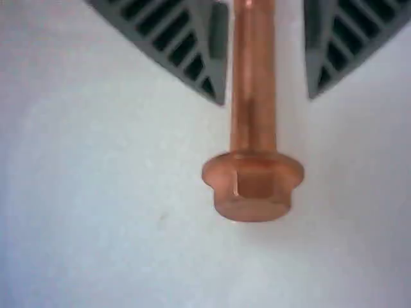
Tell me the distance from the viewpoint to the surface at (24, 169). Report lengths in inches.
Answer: 7.4
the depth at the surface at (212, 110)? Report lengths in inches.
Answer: 6.9
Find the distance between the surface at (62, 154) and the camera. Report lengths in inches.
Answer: 7.3
